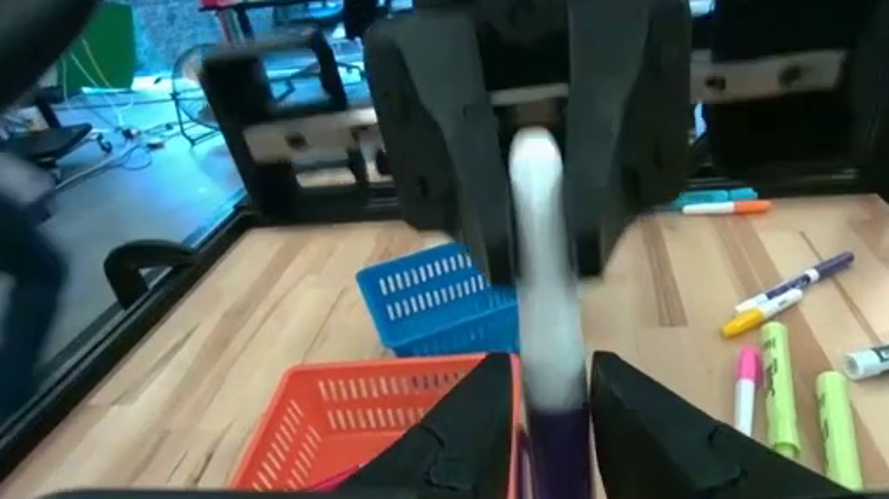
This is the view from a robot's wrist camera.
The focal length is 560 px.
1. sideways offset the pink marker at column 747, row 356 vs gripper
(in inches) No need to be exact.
Looks like 6 in to the right.
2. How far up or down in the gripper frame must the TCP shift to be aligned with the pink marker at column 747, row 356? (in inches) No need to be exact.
It's 5 in down in the gripper's frame.
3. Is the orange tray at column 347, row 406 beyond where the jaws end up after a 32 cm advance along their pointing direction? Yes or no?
No
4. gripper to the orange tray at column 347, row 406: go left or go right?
Pretty sure it's left.
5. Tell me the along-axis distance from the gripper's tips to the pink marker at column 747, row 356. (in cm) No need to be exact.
About 26 cm along the axis.
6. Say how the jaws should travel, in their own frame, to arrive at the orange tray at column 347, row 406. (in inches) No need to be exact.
Move the gripper 5 in to the left, 6 in down and 9 in forward.
